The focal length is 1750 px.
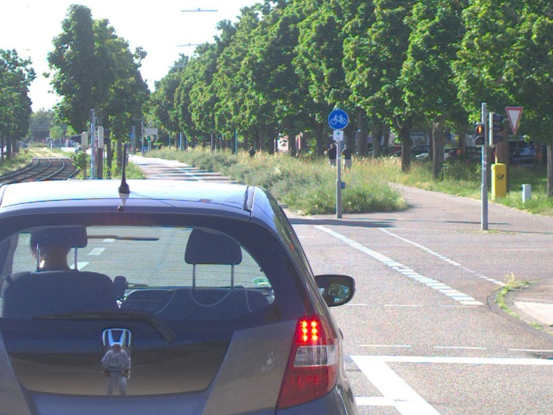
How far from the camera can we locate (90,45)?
185 ft

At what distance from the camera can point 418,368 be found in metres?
14.7

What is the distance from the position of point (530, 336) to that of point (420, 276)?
9604 millimetres

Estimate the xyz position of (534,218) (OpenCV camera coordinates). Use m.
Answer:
(7.14, 0.31, 48.69)

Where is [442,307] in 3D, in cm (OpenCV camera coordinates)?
(204, 122, 2154)

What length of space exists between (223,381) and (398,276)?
21894mm

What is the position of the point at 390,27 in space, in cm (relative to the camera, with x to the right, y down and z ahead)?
(493, -771, 7575)

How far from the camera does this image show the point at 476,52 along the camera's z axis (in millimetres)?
54993

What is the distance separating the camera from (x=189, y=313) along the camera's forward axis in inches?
282

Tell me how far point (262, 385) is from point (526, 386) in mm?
8076

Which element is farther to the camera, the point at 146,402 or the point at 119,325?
the point at 119,325

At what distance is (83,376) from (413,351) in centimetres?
1070

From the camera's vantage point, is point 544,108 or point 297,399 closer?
point 297,399

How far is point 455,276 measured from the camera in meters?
27.7

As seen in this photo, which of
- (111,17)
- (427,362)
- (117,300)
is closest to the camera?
(117,300)

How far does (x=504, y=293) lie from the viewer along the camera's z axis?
24201 millimetres

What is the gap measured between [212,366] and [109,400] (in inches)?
14.0

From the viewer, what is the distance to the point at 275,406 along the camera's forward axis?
577cm

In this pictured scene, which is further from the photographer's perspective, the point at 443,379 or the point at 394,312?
the point at 394,312

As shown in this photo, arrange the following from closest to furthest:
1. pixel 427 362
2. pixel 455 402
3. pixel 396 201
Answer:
pixel 455 402 → pixel 427 362 → pixel 396 201

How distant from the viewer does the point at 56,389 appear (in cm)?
573

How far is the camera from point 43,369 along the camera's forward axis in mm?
5747

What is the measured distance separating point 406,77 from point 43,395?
71.1 meters
